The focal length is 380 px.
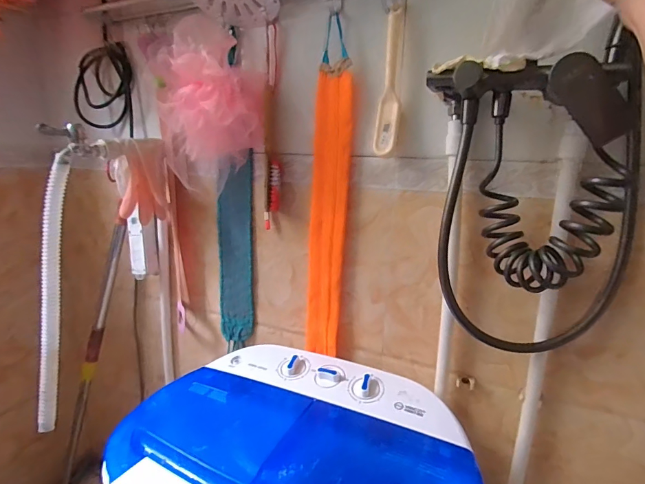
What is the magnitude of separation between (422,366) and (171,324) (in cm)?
59.2

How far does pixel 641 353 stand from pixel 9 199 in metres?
1.32

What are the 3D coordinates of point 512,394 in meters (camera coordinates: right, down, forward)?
(0.297, 0.238, 0.599)

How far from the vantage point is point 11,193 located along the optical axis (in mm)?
955

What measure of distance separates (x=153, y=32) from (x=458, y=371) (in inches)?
32.70

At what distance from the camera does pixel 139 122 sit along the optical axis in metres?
0.84

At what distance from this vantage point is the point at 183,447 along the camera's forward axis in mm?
518

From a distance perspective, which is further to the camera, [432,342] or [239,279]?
[239,279]

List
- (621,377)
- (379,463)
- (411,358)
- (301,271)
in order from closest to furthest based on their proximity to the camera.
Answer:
(379,463), (621,377), (411,358), (301,271)

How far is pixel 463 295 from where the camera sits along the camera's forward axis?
601mm

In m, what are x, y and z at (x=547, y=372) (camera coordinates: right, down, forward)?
(0.336, 0.196, 0.573)

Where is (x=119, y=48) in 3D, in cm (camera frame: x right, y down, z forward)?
(-42.9, -41.0, 81.1)

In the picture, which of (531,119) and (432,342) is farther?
(432,342)

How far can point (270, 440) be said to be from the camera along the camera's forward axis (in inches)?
20.72

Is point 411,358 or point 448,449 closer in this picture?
point 448,449

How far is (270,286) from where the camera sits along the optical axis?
30.31 inches

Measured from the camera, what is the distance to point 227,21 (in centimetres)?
66.2

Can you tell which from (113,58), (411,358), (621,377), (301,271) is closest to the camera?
(621,377)

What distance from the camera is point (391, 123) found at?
57.0 cm

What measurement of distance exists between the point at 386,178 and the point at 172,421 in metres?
0.49

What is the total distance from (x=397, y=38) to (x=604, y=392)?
0.59 metres

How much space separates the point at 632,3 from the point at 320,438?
0.55 meters

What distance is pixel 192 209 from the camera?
0.79 m
